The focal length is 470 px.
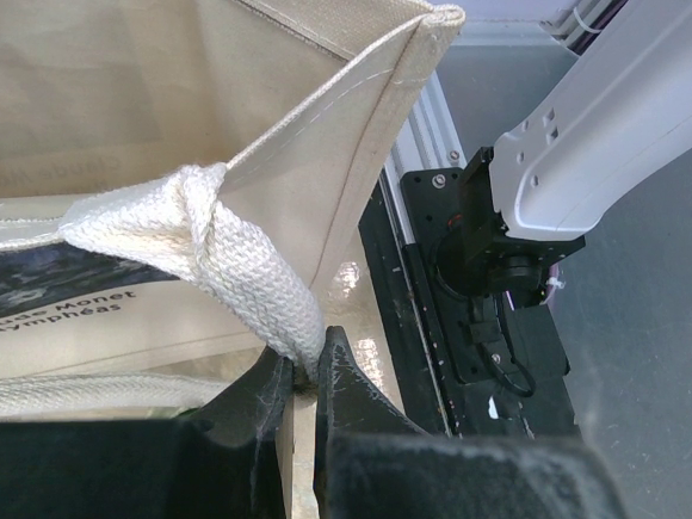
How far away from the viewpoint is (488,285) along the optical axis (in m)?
0.33

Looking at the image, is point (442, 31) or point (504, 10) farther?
point (504, 10)

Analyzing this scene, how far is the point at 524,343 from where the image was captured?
1.367ft

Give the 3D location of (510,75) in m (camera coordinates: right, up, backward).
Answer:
(0.189, 0.212, -0.535)

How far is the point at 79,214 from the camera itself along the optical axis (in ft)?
0.31

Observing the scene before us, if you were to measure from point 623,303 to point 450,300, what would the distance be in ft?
0.63

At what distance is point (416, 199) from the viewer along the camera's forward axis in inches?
17.25

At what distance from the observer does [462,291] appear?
399mm

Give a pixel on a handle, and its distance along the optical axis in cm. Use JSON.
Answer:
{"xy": [248, 273], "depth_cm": 9.4}

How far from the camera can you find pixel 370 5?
12.2 centimetres

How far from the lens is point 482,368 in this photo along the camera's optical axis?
39.7cm

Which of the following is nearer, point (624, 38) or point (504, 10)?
point (624, 38)

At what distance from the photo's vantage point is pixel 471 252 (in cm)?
31.7

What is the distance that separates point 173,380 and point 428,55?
0.30 m

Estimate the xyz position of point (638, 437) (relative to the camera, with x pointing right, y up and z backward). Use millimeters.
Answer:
(264, -160, -418)

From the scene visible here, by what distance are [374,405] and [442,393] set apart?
33.3 centimetres

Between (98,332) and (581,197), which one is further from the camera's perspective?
(98,332)

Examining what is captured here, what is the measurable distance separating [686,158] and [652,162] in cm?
44.5
